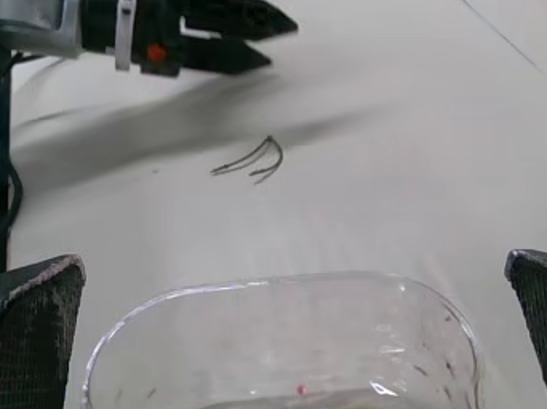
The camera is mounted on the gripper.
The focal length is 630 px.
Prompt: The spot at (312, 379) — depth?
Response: approximately 29.6 cm

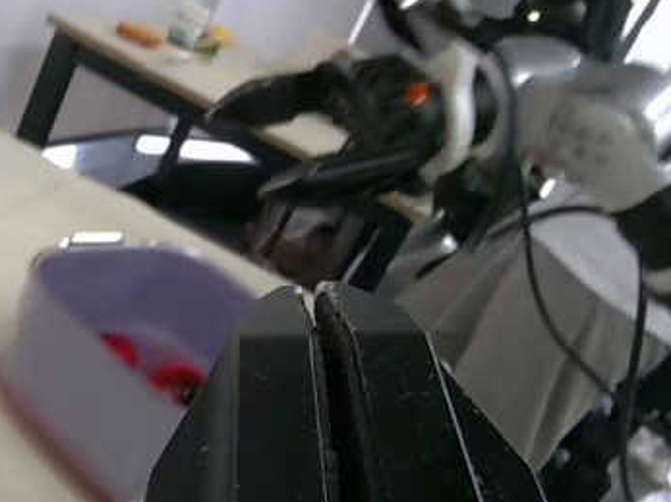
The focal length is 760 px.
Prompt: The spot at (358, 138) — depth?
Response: approximately 39.8 cm

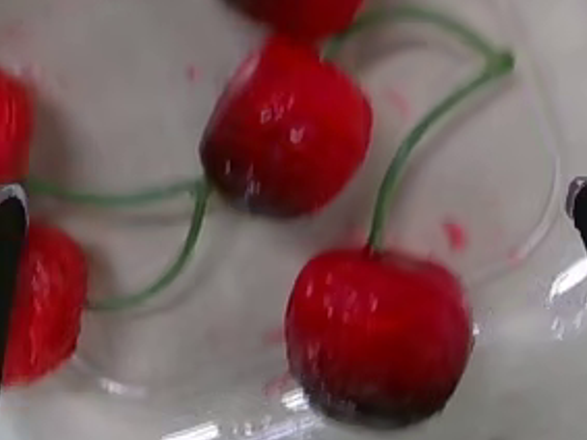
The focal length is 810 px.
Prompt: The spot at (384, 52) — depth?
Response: approximately 14.0 cm

